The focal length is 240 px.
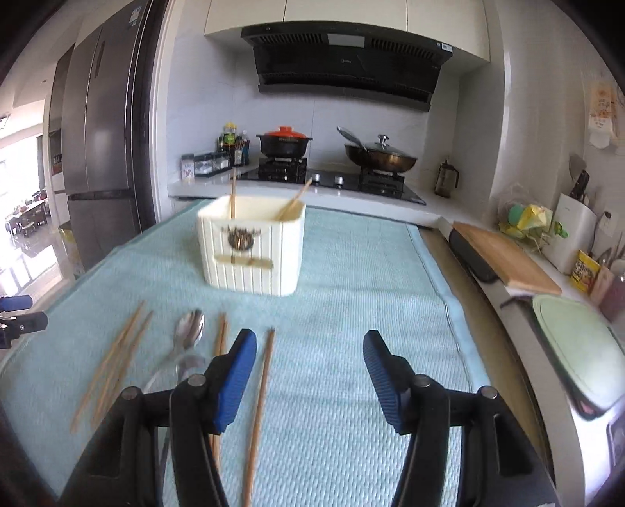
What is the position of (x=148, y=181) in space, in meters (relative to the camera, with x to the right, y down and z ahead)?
(-0.620, -0.345, 0.734)

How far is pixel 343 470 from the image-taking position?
0.162 meters

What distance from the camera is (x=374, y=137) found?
1099mm

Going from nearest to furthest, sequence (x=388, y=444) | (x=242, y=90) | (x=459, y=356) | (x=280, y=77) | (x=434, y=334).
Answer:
(x=388, y=444) < (x=459, y=356) < (x=434, y=334) < (x=280, y=77) < (x=242, y=90)

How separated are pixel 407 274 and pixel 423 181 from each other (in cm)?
94.1

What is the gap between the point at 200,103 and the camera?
2.725 ft

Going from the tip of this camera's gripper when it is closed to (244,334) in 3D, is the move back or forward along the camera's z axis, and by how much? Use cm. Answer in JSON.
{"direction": "back", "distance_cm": 2.0}

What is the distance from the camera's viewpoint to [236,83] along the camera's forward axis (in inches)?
40.48

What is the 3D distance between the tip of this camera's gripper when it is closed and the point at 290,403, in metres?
0.145

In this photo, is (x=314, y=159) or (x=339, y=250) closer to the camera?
(x=339, y=250)

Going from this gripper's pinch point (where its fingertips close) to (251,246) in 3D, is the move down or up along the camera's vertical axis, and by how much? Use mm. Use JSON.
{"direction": "up", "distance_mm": 70}

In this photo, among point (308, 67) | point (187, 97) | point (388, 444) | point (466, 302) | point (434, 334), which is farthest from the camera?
point (308, 67)

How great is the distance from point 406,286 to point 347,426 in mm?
306

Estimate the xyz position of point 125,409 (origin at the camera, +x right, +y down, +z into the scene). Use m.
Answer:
(-0.059, 0.044, 0.050)

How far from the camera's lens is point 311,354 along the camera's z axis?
0.934 ft

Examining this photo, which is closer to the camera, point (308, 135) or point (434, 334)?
point (434, 334)

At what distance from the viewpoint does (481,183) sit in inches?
29.11

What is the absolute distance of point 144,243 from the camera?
49.5cm

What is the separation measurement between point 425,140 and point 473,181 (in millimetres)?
400

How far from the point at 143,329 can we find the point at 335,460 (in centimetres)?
29.9

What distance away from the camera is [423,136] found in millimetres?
1036

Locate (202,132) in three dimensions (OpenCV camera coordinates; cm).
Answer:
(-50.9, -65.9, 92.7)

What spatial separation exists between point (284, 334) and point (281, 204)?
0.232m

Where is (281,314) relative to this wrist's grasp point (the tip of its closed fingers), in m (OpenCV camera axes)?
(-0.040, 0.029, 0.216)

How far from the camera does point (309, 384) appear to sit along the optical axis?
25.0 cm

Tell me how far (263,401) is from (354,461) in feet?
0.374

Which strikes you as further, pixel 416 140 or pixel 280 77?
pixel 416 140
